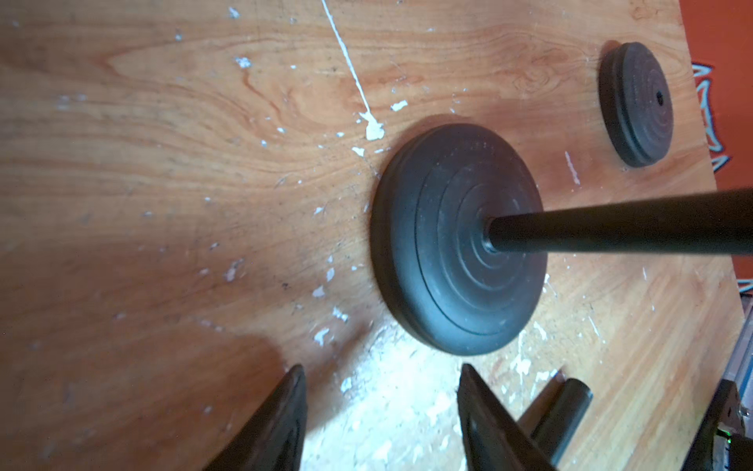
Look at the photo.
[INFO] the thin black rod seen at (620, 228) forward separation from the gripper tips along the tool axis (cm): 0.8
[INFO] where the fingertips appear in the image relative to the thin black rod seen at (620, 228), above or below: below
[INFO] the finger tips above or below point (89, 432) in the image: above
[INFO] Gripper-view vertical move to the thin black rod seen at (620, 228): up
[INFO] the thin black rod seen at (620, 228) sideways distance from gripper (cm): 7.1 right
